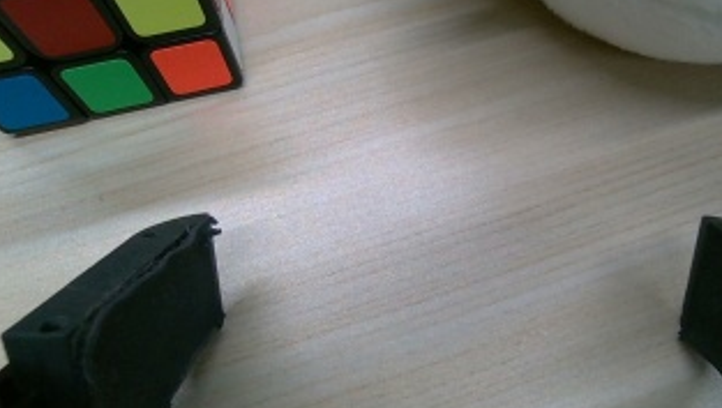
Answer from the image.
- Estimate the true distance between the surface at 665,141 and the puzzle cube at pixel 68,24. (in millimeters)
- 130 millimeters
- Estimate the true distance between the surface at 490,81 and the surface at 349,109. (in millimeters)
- 36 millimeters
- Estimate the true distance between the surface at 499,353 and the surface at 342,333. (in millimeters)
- 30 millimeters
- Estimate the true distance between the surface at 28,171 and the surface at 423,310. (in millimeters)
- 96 millimeters
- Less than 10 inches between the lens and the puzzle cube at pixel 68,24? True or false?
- true
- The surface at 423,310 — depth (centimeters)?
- 10 centimeters
